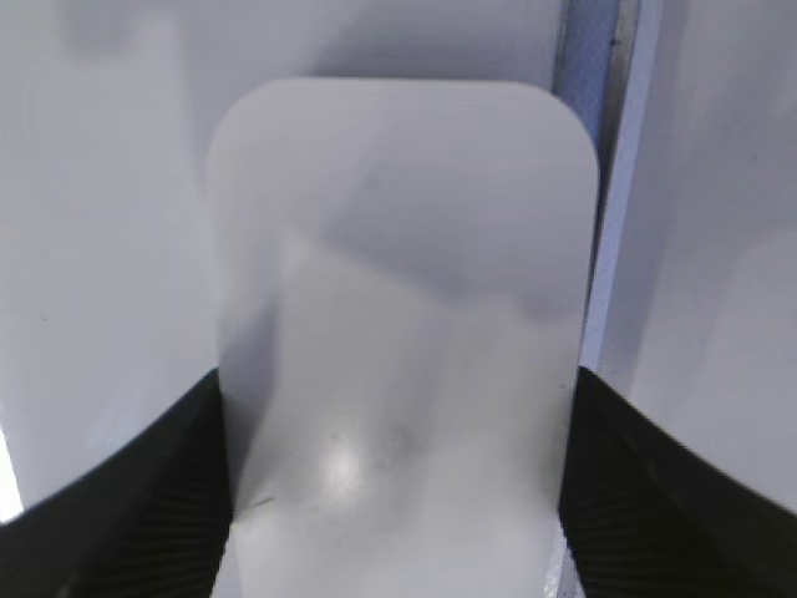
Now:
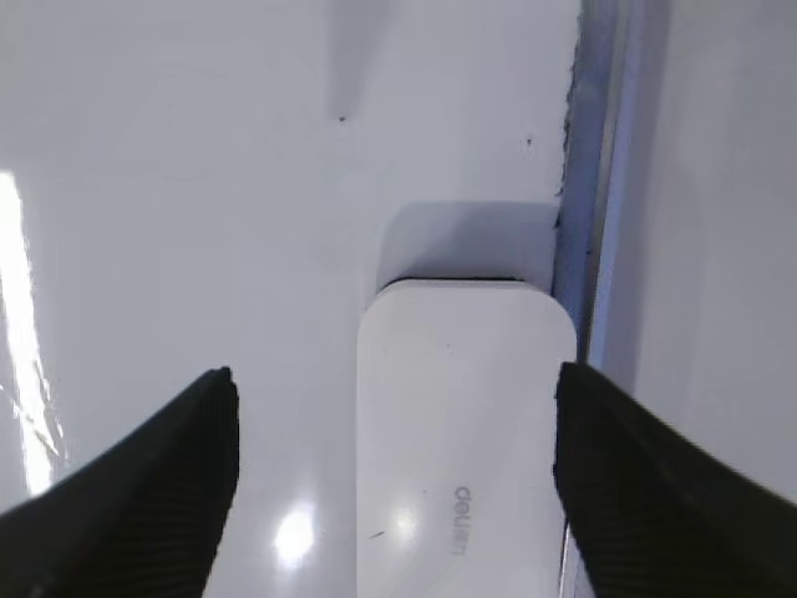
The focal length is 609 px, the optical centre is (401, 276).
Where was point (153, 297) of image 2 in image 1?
out of view
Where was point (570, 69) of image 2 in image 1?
out of view
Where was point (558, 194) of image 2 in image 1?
out of view
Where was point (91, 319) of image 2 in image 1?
out of view
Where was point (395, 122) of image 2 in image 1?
out of view
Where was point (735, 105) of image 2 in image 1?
out of view
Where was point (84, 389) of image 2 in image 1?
out of view
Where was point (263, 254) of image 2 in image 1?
[34, 33]
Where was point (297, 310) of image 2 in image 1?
[111, 141]
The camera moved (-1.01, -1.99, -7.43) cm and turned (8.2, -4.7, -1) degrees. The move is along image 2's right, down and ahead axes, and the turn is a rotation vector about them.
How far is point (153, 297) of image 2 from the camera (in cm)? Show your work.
In image 1: out of view, so can't triangulate
Estimated depth ≈ 19.3 cm
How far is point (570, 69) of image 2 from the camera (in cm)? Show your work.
In image 1: out of view, so can't triangulate
Estimated depth ≈ 17.1 cm
